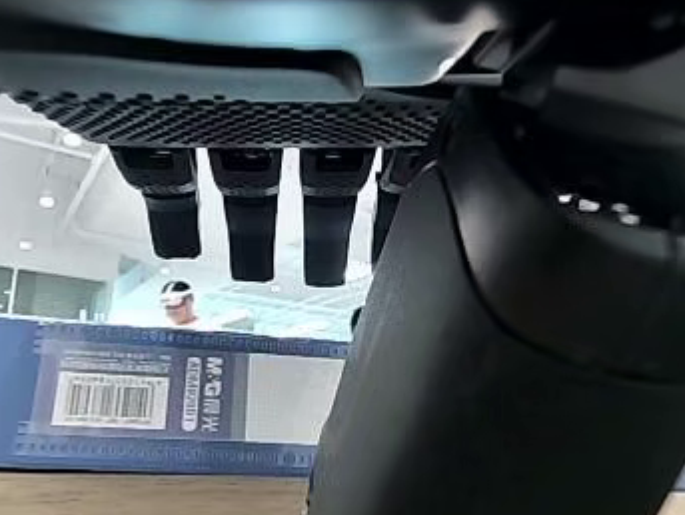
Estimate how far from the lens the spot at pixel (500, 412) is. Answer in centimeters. Estimated at 6.4 cm.
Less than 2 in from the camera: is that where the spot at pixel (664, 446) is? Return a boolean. False
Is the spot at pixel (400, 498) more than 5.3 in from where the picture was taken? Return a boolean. False
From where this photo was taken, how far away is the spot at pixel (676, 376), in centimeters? Roughly 6.1 cm from the viewpoint.
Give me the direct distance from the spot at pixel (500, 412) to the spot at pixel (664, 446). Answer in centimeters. That's roughly 1.7 cm.
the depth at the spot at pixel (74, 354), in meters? Its depth is about 0.145 m.
